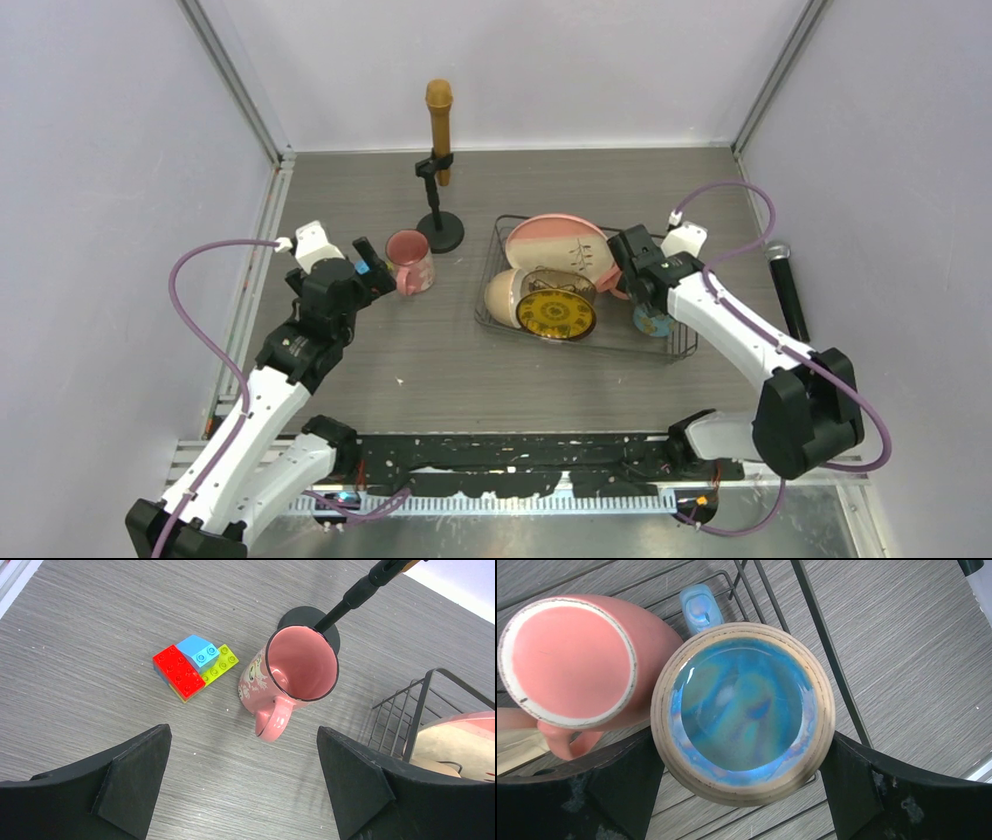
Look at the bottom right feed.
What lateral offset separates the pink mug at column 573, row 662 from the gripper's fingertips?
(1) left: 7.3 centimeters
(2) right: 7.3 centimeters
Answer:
(1) left: 7.3 centimeters
